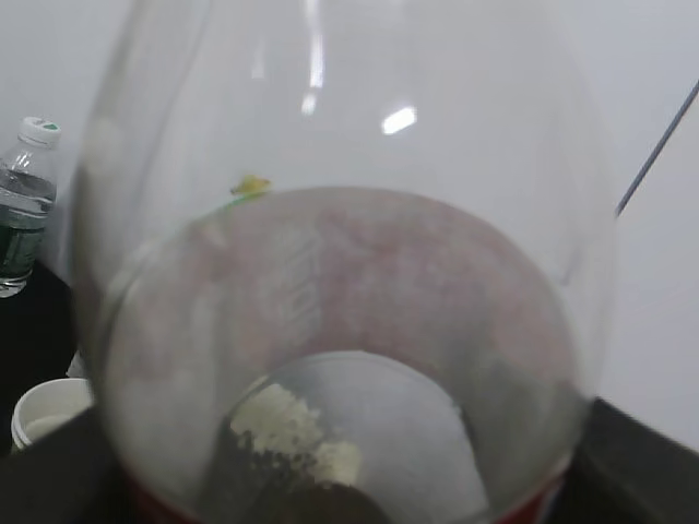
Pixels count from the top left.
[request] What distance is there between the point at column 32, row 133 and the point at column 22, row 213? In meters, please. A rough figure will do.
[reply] 0.07 meters
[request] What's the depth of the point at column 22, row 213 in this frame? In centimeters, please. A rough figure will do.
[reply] 48 centimeters
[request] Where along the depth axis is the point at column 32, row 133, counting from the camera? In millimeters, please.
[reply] 457 millimeters
